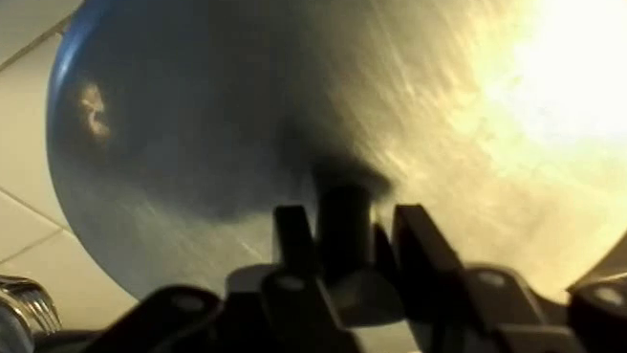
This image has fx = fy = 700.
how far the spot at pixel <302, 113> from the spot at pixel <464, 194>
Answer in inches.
Around 1.9 in.

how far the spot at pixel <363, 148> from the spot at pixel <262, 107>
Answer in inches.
Around 1.0 in.

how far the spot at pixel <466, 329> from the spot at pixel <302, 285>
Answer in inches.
Around 1.1 in.

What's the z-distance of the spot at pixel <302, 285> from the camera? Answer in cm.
It's about 12.7 cm away.

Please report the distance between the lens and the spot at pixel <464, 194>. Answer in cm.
About 18.1 cm from the camera.

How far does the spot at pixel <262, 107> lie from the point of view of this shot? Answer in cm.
Estimated at 16.1 cm.

